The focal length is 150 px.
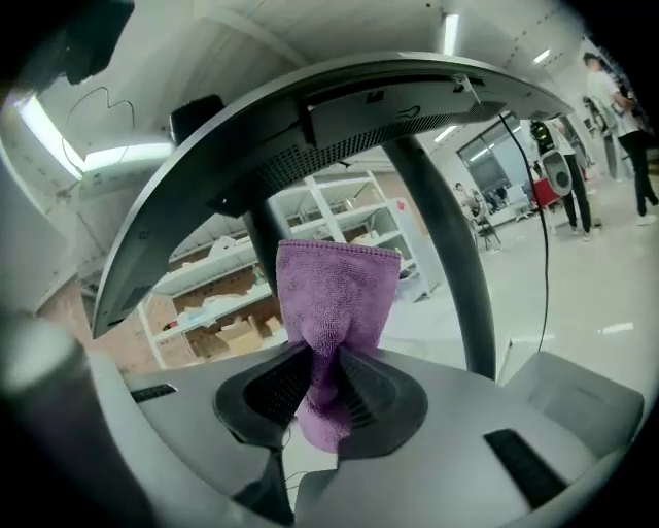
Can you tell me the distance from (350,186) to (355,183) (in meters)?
0.086

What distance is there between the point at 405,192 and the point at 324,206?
2985 mm

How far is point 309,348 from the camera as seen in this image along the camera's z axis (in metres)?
0.100

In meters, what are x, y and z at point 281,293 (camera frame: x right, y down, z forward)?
(-0.032, 0.020, 0.107)

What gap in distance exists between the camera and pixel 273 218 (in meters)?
0.170

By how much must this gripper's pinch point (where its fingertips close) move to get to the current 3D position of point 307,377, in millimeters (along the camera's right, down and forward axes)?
(-7, 28, -9)

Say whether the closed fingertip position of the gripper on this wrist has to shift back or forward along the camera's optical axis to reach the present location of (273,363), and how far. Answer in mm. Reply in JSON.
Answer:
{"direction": "back", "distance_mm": 36}

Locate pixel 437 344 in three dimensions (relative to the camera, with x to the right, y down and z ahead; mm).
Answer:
(576, 415, 657)

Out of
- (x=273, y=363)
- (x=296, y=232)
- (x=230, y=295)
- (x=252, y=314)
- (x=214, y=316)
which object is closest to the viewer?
(x=273, y=363)

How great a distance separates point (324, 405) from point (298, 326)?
6.8 cm

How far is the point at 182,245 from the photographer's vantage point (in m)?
1.392

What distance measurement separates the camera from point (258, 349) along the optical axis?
111.7 cm

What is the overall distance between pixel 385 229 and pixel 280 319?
6.478 feet

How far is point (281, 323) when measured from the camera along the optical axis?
1.835m

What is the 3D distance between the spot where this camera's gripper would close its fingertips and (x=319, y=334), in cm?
1.0

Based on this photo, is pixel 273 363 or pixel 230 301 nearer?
pixel 273 363

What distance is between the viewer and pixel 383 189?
10.473ft

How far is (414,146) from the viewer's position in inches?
6.01

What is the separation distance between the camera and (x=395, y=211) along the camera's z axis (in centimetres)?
212.3

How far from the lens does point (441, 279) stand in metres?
2.232

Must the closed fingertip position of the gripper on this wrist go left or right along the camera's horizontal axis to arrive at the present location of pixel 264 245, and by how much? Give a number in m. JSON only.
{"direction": "left", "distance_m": 0.063}

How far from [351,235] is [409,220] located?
953 mm

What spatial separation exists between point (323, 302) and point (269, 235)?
0.108 meters

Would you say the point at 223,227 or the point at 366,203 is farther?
the point at 366,203

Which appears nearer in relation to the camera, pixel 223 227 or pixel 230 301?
pixel 230 301

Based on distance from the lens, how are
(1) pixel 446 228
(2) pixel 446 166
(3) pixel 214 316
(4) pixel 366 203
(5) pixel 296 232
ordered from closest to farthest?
1. (1) pixel 446 228
2. (3) pixel 214 316
3. (5) pixel 296 232
4. (4) pixel 366 203
5. (2) pixel 446 166

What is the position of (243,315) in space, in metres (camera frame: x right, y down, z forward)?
(-0.989, 0.596, 1.690)
